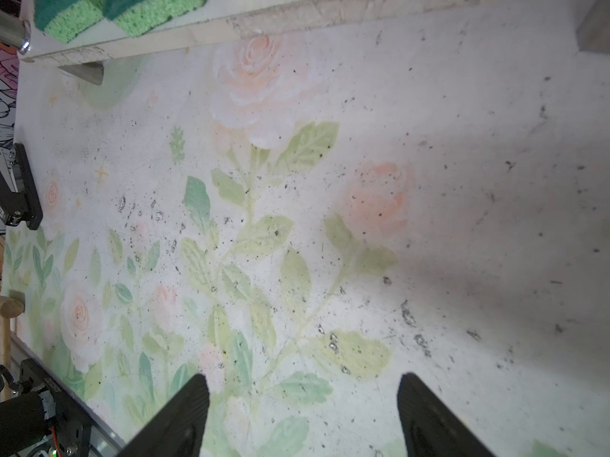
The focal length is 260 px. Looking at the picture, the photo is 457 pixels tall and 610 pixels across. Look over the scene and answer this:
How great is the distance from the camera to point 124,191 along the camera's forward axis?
29.2 centimetres

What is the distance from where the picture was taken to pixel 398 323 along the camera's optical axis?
0.153 meters

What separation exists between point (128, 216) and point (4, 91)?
0.480 meters

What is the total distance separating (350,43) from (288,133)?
0.068m

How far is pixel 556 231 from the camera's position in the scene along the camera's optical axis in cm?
12.4

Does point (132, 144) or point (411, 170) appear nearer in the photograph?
point (411, 170)

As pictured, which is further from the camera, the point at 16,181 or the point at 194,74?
the point at 16,181

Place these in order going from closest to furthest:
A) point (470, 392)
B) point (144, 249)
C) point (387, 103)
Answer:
1. point (470, 392)
2. point (387, 103)
3. point (144, 249)

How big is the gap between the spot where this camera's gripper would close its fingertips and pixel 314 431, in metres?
0.114

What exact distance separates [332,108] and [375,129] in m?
0.035

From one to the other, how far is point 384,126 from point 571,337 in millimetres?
139

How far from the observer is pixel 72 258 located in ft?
1.126

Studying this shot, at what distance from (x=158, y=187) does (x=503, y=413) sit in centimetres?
31.4

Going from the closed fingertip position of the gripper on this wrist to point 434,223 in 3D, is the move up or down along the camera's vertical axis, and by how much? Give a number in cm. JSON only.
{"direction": "up", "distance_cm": 5.7}

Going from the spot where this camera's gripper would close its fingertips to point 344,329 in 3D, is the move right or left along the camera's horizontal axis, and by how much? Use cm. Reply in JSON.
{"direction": "right", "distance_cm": 2.8}

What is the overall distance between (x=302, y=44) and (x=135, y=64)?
214 mm

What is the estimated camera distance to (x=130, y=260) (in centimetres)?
28.1

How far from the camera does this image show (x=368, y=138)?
6.64 inches

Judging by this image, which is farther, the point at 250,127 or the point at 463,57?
the point at 250,127

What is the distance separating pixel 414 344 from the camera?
148 mm

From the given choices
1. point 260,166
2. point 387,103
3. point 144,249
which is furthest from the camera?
point 144,249

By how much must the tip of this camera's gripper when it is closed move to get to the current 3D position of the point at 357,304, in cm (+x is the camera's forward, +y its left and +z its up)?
(7.4, -3.6, 0.8)

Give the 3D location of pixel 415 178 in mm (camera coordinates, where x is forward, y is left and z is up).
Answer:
(154, -65, 27)

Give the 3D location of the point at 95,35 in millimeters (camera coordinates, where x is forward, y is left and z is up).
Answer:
(202, 161, 138)

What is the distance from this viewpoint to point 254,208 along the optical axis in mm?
207

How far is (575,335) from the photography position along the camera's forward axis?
0.388 ft

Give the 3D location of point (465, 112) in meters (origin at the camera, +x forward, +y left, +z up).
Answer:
(0.145, -0.088, 0.059)
